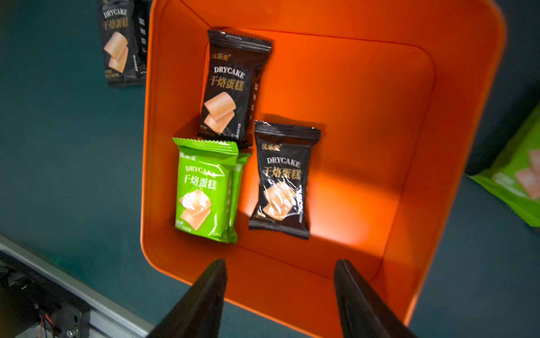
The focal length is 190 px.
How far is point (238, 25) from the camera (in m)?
0.157
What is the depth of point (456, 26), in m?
0.101
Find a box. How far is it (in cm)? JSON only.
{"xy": [455, 146], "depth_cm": 9.8}
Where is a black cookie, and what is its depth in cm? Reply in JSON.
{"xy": [282, 178], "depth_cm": 15.6}
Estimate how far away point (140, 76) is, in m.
0.183
